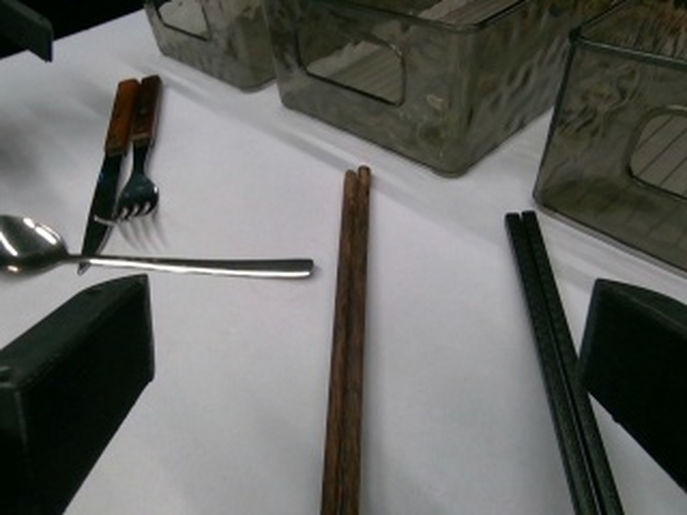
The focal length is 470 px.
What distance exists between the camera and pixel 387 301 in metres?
0.194

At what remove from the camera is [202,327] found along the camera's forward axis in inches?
7.62

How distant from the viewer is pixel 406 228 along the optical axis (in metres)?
0.223

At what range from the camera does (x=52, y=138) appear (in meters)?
0.332

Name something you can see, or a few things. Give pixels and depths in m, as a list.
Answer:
- black chopsticks (554, 355): 0.164 m
- brown chopsticks (348, 322): 0.181 m

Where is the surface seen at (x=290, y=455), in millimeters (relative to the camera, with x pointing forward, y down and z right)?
(152, 65, -17)

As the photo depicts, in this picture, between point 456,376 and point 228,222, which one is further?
point 228,222

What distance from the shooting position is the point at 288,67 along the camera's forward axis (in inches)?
11.54

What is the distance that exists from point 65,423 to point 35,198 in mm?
270

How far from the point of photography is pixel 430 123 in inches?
9.20

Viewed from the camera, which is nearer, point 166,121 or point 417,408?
point 417,408

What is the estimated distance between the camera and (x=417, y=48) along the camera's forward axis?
0.213 meters

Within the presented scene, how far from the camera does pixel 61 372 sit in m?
0.062

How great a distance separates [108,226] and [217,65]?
0.172 meters

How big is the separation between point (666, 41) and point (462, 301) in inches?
7.57

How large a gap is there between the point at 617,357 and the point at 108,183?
0.898ft

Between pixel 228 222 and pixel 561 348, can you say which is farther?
pixel 228 222

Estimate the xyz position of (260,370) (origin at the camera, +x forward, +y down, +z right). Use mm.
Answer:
(176, 43, -32)
